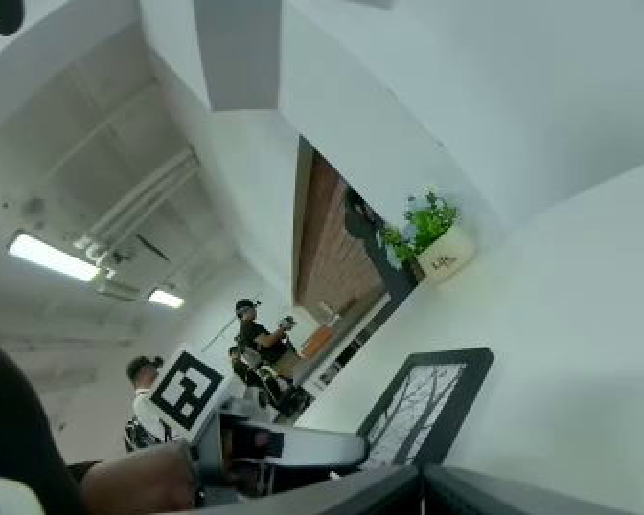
### What depth would a depth sensor at the camera report for the point at (407, 441)? Use a full sentence.
From where the picture was taken, the point at (407, 441) is about 7.8 inches away.

### What distance is the point at (361, 443) from the camera at? Use a full sentence.
In camera coordinates, the point at (361, 443) has a depth of 8.4 inches.

### Camera distance of the point at (489, 194)? Use a full sentence.
The camera depth at the point at (489, 194) is 21.1 inches.

### What is the Euclidean distance between the point at (232, 200) and the point at (407, 441)? Use a full sentence.
The distance from the point at (232, 200) to the point at (407, 441) is 117.6 inches.

### how far away is the point at (336, 412) from the point at (361, 443)
Use a full sentence.
The Euclidean distance from the point at (361, 443) to the point at (336, 412) measures 10.4 inches.

### Depth of the point at (336, 412) from the viewer? Use a full sentence.
Along the camera's viewing axis, the point at (336, 412) is 17.9 inches out.

### camera to the point at (232, 200) distance pls
Use a full sentence.
The range from the camera to the point at (232, 200) is 116.4 inches.

